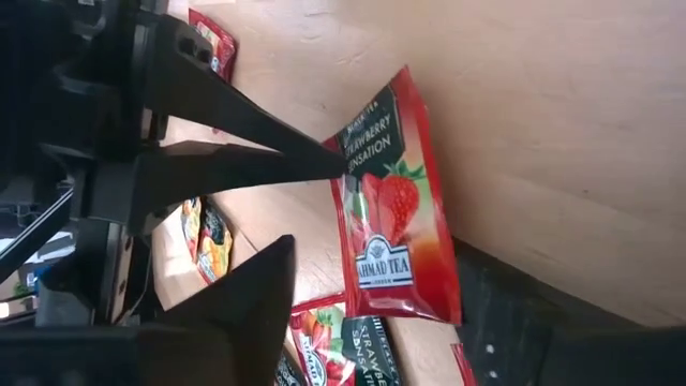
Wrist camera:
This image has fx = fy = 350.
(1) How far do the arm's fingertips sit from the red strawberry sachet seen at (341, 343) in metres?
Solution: 0.063 meters.
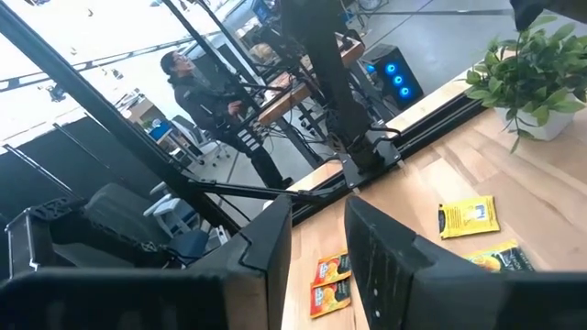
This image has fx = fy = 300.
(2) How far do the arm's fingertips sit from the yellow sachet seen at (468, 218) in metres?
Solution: 0.393 meters.
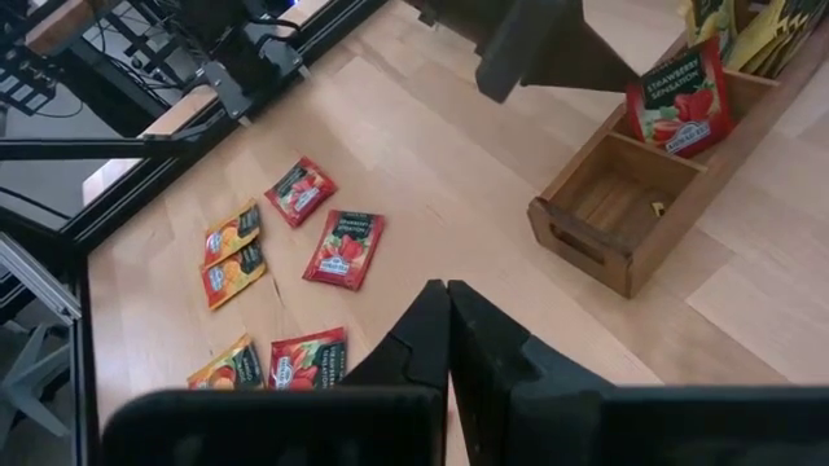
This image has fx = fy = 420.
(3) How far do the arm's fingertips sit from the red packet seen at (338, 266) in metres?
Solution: 0.292 meters.
